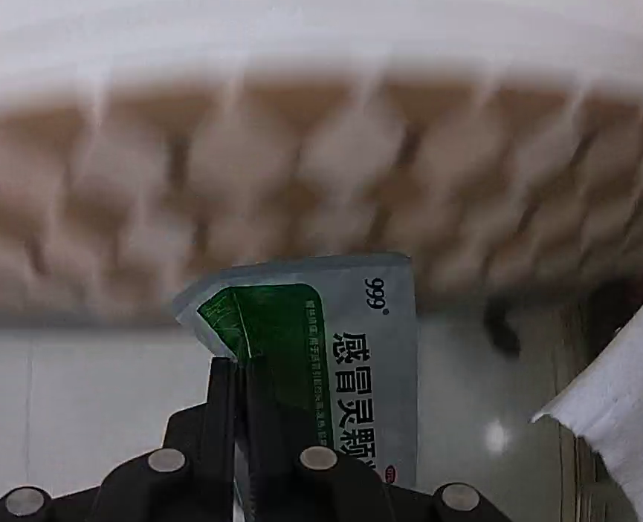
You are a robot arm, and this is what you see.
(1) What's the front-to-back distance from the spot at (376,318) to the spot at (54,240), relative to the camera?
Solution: 15.3 centimeters
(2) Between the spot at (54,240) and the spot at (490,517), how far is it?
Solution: 32.3 centimeters
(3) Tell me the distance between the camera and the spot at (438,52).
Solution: 21.5 centimeters
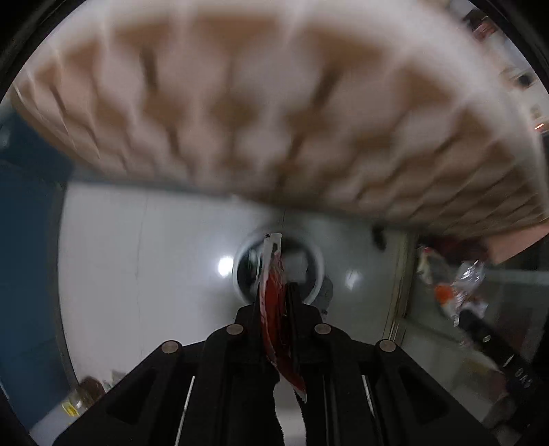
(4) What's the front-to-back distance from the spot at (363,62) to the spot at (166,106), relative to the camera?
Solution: 5.5 centimeters
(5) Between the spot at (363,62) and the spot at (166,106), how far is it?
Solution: 16.6 centimeters
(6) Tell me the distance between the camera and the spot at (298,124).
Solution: 17.6 centimeters
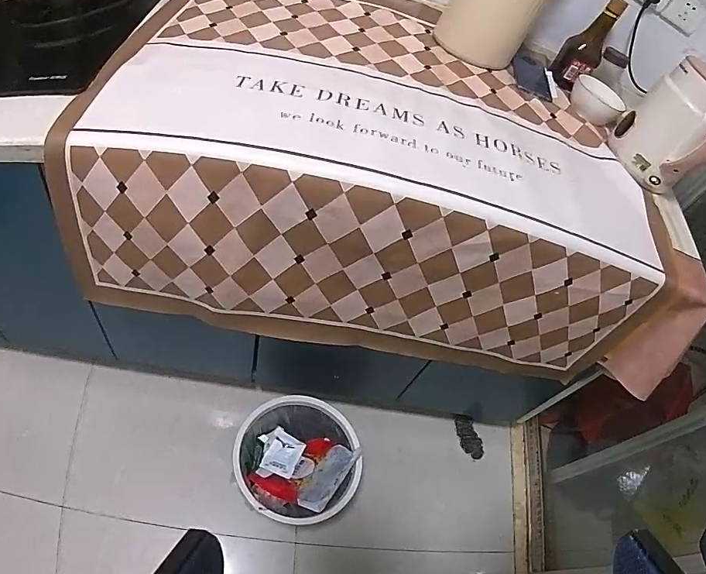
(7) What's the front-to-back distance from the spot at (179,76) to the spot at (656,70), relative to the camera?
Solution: 26.4 centimeters
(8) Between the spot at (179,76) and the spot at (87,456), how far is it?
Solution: 90.6 centimeters
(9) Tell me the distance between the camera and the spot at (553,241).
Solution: 58.8 centimeters
